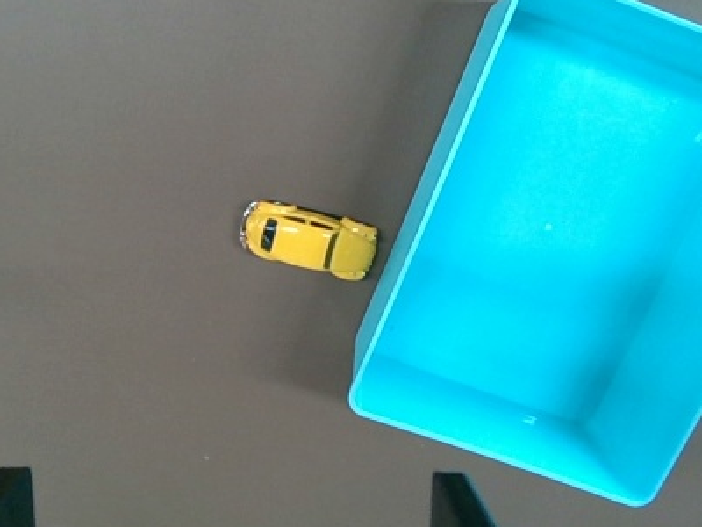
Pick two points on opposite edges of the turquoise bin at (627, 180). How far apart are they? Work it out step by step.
Real span ≈ 32.0 cm
Opposite edges: (513, 464), (689, 24)
Span in pixels = √((689 − 513)² + (464 − 24)²) = 474 px
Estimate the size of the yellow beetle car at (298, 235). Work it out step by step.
Real span ≈ 10.9 cm
Opposite edges: (243, 222), (374, 255)
Span in pixels = √((374 − 243)² + (255 − 222)²) = 135 px
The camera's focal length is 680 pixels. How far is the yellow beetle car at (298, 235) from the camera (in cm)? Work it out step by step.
Depth = focal length × real span / span in pixels = 680 × 10.9 / 135 = 54.9 cm
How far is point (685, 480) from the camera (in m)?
0.61
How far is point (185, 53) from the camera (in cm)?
53.2
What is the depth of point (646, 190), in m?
0.54
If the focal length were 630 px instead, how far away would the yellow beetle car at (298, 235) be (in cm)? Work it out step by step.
Depth = focal length × real span / span in pixels = 630 × 10.9 / 135 = 50.9 cm
